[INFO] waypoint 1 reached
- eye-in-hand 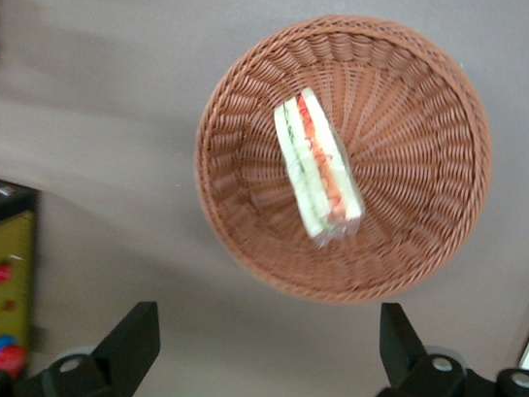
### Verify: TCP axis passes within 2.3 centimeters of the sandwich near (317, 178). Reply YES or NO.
NO

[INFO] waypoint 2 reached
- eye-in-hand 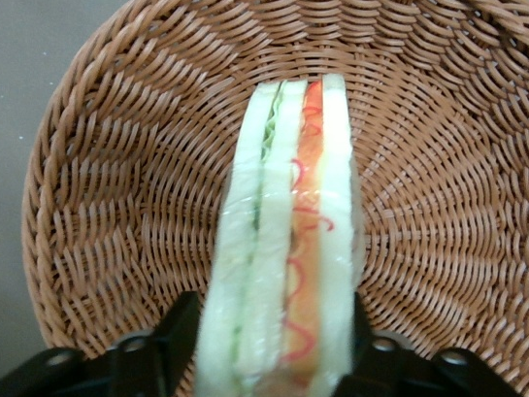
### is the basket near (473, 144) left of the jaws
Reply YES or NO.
NO

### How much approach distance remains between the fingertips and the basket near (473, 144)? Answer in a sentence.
Moving straight along its axis, the tool tip reaches the level of the basket near (473, 144) after 5.9 centimeters.

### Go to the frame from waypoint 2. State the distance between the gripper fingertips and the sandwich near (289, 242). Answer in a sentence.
The separation between the fingertips and the sandwich near (289, 242) measures 4.5 centimeters.

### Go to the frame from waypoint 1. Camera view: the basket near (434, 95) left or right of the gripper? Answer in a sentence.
The lateral correction needed for the basket near (434, 95) is to the right.

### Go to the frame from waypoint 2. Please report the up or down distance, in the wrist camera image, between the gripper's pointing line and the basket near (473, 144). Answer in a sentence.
In the end effector's frame, the basket near (473, 144)'s up/down displacement from the approach line is 6.8 centimeters up.

